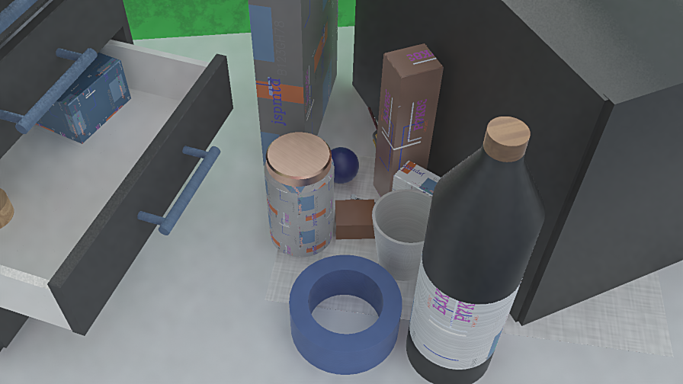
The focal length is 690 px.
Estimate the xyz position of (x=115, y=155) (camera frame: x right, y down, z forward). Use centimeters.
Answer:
(-24.3, -3.9, 74.6)

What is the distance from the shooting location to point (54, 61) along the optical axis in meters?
0.654

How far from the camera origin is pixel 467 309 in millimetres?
580

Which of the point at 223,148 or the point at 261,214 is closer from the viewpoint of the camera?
the point at 261,214

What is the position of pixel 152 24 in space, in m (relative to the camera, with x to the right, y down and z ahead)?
(-0.335, -0.298, 1.226)

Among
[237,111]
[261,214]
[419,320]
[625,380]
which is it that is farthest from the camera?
[237,111]

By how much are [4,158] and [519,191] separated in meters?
0.545

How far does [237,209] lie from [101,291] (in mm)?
251

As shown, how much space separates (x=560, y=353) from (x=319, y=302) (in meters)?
0.258

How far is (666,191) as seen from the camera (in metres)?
0.647

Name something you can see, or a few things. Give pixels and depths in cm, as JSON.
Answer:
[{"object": "bottle", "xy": [474, 257], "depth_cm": 52.7}, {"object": "cup", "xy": [402, 225], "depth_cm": 78.6}, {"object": "jar", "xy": [299, 193], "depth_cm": 70.2}]

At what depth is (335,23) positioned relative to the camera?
917 mm

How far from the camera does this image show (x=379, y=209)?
2.450ft

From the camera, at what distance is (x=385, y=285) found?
71.1 cm

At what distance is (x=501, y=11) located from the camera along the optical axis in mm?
595

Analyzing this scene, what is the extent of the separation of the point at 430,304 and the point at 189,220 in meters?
0.344

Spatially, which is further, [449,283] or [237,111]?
[237,111]

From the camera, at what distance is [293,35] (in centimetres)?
72.2
